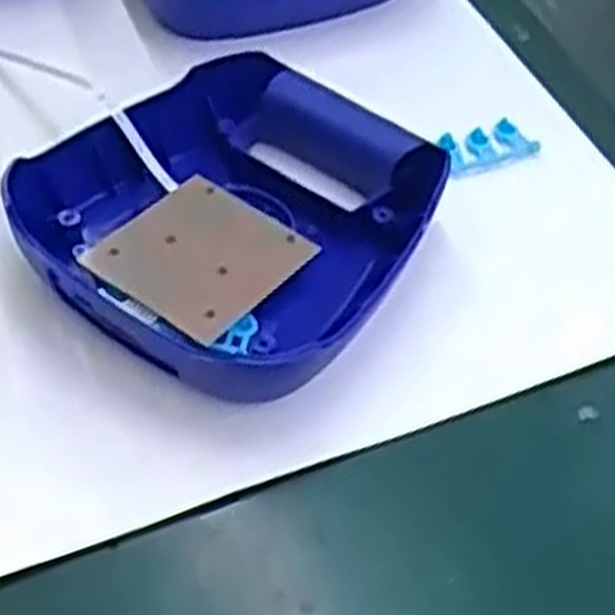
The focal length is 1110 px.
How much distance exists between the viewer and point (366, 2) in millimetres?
659

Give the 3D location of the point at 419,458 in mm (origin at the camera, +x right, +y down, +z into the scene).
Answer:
(46, 63, 458)

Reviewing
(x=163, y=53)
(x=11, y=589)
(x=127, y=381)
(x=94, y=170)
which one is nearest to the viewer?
(x=11, y=589)

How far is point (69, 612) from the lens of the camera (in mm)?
416

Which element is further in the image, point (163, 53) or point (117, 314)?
point (163, 53)

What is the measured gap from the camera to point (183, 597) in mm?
419

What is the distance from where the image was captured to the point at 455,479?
0.45 m

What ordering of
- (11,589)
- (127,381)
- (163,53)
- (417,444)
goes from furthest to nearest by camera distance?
1. (127,381)
2. (163,53)
3. (417,444)
4. (11,589)

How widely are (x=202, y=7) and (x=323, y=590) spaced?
0.36m

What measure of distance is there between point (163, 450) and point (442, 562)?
343mm

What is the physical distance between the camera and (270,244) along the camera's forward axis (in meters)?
0.51

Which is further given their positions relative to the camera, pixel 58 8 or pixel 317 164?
pixel 58 8

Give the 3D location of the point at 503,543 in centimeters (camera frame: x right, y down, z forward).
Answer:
(7.8, 9.4, 43.6)

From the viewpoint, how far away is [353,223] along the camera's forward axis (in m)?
0.52

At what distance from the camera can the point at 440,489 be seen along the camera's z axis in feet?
1.48

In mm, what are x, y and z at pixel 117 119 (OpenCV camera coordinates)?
(-90, -89, 529)

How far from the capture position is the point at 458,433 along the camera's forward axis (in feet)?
1.54

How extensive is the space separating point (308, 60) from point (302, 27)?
2.2 centimetres

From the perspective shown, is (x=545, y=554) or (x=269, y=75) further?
(x=269, y=75)

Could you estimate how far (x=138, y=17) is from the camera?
0.65m

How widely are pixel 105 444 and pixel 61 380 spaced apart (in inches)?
2.00

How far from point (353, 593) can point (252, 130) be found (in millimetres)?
247

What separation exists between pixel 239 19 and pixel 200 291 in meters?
0.22
